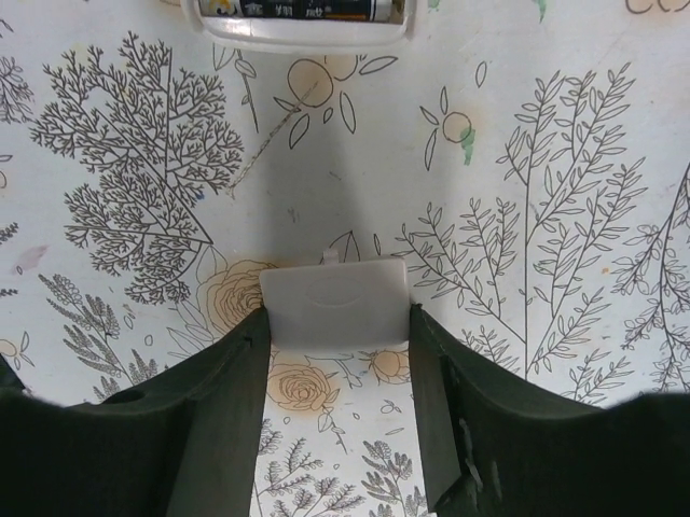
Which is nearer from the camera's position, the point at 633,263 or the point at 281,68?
the point at 281,68

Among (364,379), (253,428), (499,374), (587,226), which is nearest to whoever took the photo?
(499,374)

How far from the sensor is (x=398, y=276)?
0.445ft

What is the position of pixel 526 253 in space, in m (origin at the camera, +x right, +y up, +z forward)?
(0.059, 0.003, 0.137)

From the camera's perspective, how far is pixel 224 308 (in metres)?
0.151

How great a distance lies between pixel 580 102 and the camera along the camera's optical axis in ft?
0.371

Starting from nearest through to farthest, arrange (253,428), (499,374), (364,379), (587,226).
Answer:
(499,374), (253,428), (587,226), (364,379)

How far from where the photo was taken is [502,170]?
123mm

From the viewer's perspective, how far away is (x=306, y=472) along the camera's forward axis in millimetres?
198

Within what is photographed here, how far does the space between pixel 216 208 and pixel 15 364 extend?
4.52 inches

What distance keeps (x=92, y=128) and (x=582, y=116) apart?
0.138 meters

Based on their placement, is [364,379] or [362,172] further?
[364,379]

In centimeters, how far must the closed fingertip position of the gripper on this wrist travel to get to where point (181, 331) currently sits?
6.0

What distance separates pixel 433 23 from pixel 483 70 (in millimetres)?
18

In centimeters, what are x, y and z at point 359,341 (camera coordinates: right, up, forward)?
(0.5, -2.7, 14.6)

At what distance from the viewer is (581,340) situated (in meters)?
0.154

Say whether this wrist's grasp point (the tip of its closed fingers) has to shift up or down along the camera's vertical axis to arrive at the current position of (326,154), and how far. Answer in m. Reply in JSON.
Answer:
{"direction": "up", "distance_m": 0.050}

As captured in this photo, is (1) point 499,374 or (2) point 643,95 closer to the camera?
(1) point 499,374

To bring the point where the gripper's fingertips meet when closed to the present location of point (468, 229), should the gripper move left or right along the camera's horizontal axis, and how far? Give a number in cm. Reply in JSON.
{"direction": "right", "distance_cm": 4.0}

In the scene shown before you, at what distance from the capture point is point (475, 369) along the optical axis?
9.0cm

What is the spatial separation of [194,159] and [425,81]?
0.069 metres

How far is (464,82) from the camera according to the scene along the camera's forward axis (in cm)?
11.1

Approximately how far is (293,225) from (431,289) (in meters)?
0.051

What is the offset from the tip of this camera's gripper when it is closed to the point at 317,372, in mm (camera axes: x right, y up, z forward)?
(-10, -23, 16)

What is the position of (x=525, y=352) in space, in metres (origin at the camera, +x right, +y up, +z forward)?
(0.067, -0.034, 0.158)

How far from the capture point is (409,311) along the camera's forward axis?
139mm

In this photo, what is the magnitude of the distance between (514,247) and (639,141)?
44 mm
